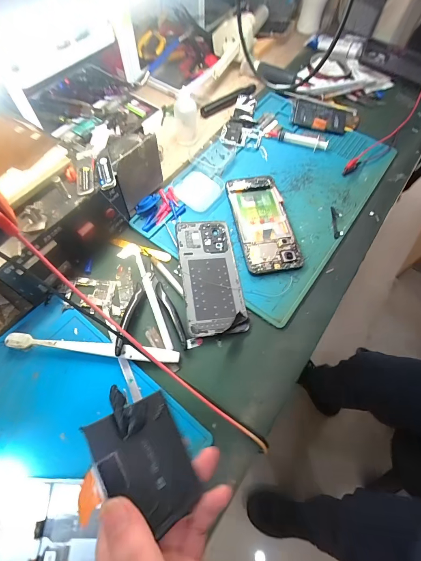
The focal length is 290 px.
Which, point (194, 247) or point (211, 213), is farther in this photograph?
point (211, 213)

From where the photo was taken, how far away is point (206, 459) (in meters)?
0.22

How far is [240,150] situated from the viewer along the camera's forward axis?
466 mm

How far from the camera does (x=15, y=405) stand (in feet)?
0.98

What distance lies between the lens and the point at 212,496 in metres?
0.21

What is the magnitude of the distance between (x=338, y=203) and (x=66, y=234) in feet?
1.21

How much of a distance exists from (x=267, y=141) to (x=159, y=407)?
431 mm

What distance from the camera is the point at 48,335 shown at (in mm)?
331

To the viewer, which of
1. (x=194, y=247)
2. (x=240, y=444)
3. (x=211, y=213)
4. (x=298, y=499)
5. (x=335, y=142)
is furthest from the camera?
(x=298, y=499)

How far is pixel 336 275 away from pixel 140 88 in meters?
0.47

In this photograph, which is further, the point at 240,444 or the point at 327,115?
the point at 327,115

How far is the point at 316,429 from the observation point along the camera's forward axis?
0.97m

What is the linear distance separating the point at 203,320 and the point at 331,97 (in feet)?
1.53

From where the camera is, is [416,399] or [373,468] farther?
[373,468]

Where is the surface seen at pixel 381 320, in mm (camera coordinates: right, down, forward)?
(690, 163, 1178)

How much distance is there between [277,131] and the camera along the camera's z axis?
0.48 m

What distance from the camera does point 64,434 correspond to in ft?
0.95

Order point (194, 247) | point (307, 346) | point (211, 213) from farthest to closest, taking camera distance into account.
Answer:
point (211, 213) → point (194, 247) → point (307, 346)

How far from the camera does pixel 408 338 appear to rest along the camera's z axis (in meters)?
1.14

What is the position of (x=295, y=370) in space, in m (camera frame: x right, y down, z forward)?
(0.094, 0.099, 0.321)

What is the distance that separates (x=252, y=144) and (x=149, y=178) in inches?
7.08

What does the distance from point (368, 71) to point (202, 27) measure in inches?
13.30

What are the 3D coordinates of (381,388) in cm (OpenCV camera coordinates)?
(35.0, 22.3, 59.8)
